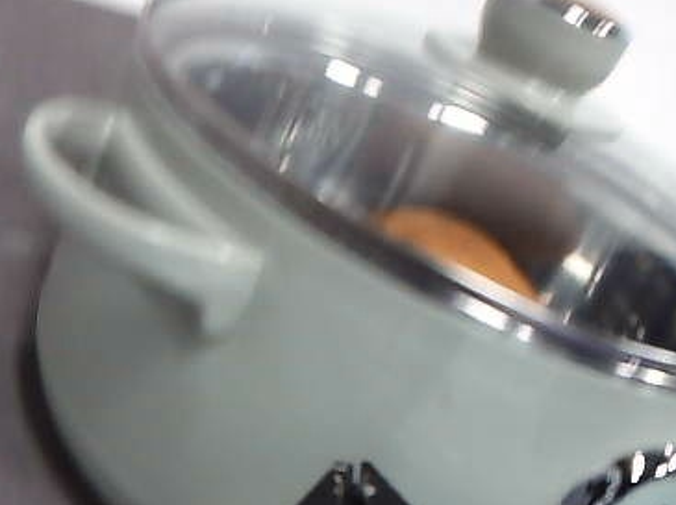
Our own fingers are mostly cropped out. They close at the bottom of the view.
In the photo, the steamer at (304,376) is found to the left of the gripper.
In the gripper's forward direction, the gap from the tips to the steamer at (304,376) measures 7.5 centimeters.
